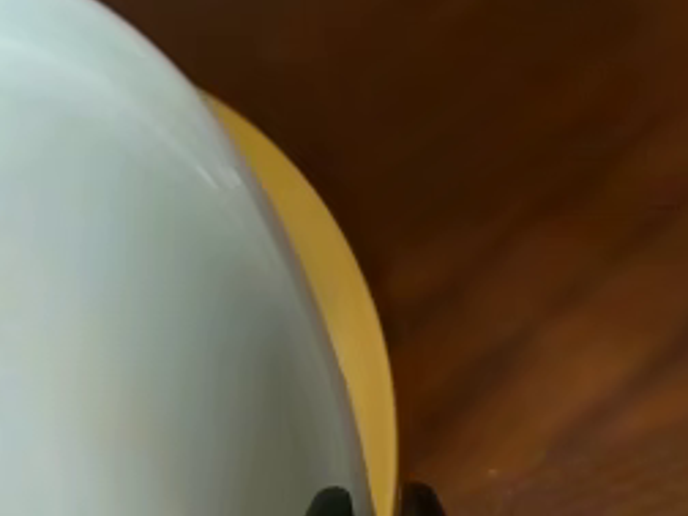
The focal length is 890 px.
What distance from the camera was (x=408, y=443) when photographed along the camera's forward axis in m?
0.20

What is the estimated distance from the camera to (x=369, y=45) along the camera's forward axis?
22.0cm

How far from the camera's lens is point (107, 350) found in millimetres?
130

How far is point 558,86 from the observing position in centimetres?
20.8

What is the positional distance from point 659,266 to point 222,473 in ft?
0.39

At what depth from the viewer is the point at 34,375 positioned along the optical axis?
133 millimetres

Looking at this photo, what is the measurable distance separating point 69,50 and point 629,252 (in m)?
0.13

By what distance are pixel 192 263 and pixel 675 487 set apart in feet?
0.40

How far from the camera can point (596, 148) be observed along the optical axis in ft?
0.67

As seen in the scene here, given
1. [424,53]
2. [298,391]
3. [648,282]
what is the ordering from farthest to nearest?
[424,53]
[648,282]
[298,391]

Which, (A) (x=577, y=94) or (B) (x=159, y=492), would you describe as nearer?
(B) (x=159, y=492)

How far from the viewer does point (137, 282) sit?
12.9 centimetres

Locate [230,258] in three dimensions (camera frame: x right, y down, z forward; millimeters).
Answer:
(-16, 0, 124)

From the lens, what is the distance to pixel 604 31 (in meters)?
0.21

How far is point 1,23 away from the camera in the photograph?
129mm

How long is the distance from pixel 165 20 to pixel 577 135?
112 millimetres

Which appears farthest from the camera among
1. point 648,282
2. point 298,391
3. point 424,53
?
point 424,53

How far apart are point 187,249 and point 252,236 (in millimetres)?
10

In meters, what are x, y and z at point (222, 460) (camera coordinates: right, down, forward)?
(-0.016, 0.027, 0.122)

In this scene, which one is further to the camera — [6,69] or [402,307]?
[402,307]

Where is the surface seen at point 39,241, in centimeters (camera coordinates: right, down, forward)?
(-4.6, -0.3, 13.4)

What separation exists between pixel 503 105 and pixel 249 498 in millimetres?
125

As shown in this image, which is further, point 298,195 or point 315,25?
point 315,25
